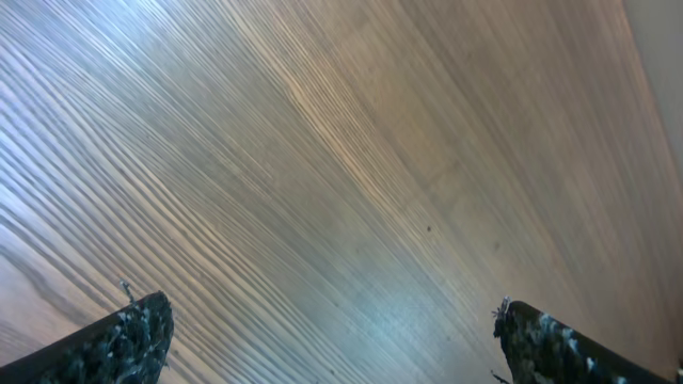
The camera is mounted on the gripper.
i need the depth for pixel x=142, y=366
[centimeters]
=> 8.3
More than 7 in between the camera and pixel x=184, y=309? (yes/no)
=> Yes
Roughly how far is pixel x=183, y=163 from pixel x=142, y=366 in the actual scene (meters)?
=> 0.216
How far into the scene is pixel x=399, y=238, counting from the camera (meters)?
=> 0.356
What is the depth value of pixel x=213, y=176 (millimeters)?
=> 283
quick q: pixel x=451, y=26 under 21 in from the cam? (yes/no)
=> Yes
